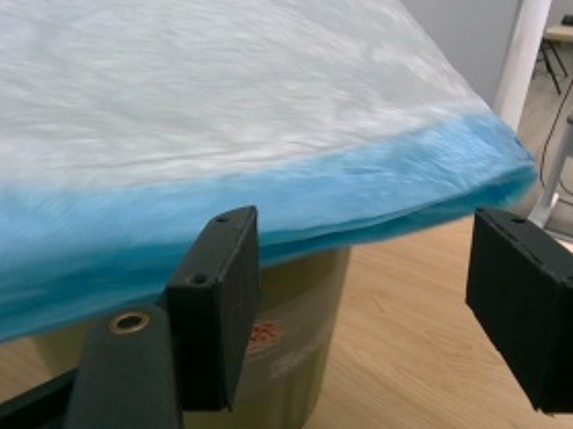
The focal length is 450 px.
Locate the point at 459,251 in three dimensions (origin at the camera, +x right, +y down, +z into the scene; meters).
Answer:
(0.178, 0.038, 0.445)

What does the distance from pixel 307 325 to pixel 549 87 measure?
165.73 inches

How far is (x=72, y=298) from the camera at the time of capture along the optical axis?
120mm

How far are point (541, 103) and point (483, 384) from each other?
137.11 inches

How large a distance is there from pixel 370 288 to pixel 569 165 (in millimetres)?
2301

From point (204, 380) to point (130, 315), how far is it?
0.016 metres

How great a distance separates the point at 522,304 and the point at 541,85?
4.263m

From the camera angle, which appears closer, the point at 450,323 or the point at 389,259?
the point at 450,323

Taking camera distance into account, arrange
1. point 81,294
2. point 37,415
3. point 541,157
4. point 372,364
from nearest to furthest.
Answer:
point 37,415 < point 81,294 < point 372,364 < point 541,157

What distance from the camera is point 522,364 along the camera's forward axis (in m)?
0.076

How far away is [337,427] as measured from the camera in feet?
0.910

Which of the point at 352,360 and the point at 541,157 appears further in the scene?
the point at 541,157

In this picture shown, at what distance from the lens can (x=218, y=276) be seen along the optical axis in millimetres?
71

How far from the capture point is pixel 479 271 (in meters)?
0.094

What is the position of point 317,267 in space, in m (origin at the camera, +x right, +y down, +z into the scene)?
(0.014, 0.023, 0.194)

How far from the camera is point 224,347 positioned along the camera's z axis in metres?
0.072

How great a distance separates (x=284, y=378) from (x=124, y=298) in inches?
5.06

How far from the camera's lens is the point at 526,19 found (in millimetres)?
1617

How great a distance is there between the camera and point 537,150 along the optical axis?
2339mm

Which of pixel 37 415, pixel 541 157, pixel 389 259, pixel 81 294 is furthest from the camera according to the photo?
pixel 541 157

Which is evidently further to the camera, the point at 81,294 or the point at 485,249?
the point at 81,294

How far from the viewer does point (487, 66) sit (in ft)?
5.238

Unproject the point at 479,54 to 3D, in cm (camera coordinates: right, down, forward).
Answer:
(71.7, -59.4, 159.4)
